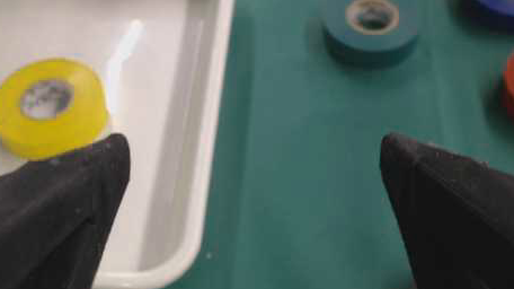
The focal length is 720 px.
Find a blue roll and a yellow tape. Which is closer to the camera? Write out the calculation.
Blue roll: pixel (371, 23), depth ≈ 54.9 cm
Yellow tape: pixel (47, 111), depth ≈ 47.9 cm
Depths: 47.9 < 54.9
Answer: yellow tape
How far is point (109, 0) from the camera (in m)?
0.578
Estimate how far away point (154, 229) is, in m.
0.442
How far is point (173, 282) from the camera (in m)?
0.418
